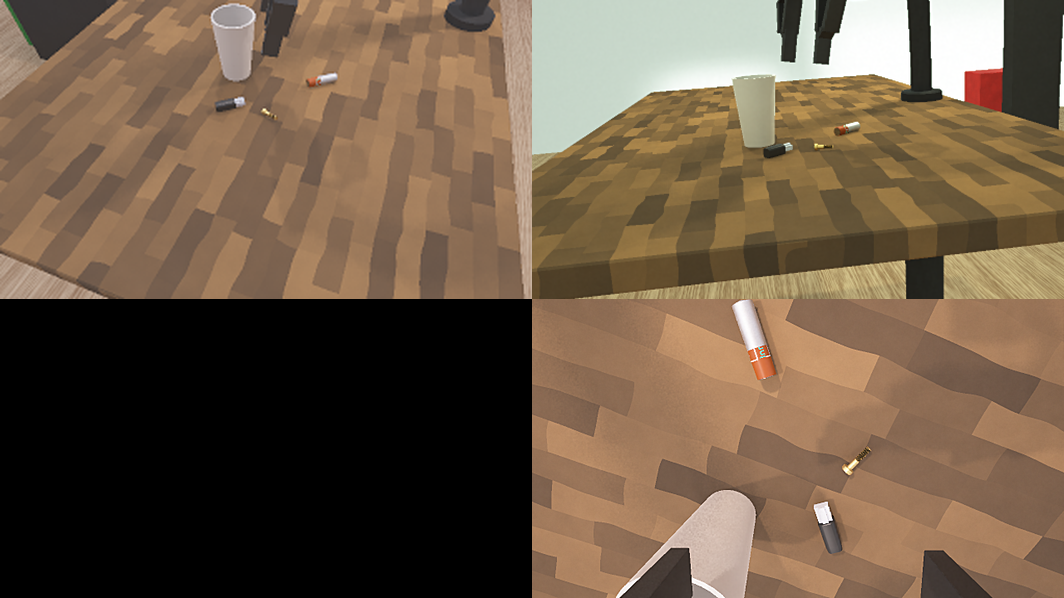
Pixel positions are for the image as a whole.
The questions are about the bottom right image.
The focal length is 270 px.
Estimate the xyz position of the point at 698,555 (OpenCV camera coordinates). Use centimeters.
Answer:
(-5.5, 5.8, 15.0)

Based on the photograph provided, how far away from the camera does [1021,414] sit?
0.678ft

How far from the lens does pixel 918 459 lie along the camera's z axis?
0.221m

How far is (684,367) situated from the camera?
8.01 inches

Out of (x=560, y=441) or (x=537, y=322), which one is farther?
(x=560, y=441)

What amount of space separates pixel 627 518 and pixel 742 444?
0.133 meters

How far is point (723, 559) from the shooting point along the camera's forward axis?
0.514 feet

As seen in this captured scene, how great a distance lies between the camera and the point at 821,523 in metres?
0.231

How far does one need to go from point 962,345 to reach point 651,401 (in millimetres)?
233

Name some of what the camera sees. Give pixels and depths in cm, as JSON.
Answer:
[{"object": "cup", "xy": [714, 546], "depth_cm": 16.2}, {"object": "battery", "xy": [754, 338], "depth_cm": 18.2}, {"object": "plug", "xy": [828, 528], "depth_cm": 22.9}, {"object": "bolt", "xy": [856, 461], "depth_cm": 21.6}]

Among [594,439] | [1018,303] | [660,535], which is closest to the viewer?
[1018,303]

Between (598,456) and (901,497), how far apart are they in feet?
0.846

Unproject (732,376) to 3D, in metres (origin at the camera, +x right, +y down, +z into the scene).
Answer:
(-0.049, -0.054, 0.204)

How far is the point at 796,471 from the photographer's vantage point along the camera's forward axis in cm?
22.8

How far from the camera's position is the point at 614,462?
23.1 centimetres

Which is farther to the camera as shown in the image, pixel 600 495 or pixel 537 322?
pixel 600 495

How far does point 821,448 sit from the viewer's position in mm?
221

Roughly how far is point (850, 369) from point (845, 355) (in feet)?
0.035
